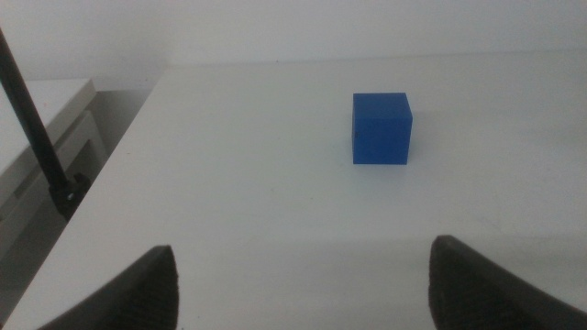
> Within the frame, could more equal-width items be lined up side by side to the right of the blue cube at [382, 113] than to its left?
no
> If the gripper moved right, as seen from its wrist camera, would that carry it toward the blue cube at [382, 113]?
yes
